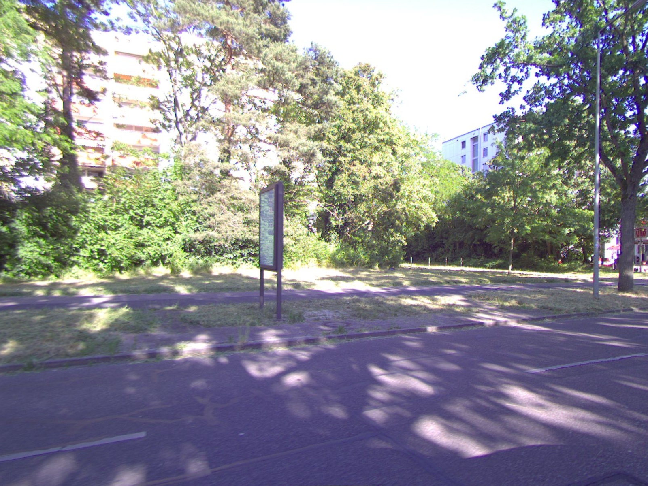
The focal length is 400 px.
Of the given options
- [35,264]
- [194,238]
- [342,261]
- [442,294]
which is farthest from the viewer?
[342,261]

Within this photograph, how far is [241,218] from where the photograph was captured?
20834 mm

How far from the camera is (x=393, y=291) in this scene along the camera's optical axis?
14.0m

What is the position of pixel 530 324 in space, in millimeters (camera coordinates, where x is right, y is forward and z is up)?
(4846, 9146, -1837)

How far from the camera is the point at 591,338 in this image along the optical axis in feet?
23.7

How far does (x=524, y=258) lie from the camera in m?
34.1

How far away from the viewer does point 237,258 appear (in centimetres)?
2074

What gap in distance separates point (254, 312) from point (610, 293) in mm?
11601

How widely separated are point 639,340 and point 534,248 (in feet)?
100

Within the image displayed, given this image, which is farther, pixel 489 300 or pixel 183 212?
pixel 183 212

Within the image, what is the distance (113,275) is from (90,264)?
3.30 ft

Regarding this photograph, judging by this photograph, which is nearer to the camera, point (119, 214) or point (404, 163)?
point (119, 214)

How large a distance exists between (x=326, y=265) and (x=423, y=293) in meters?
10.6

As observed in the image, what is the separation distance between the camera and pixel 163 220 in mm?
19587

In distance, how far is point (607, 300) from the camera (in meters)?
12.0

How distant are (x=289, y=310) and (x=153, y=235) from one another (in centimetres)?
1242

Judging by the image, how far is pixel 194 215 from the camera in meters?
20.1

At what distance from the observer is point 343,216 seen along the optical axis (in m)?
30.6

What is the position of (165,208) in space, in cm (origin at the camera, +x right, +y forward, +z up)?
(-740, 1903, 157)

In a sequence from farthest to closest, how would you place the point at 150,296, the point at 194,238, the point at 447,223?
1. the point at 447,223
2. the point at 194,238
3. the point at 150,296

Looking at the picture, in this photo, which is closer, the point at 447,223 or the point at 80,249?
the point at 80,249

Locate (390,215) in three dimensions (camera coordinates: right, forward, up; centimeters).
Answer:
(499, 2954, 199)

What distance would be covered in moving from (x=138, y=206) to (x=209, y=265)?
413 cm
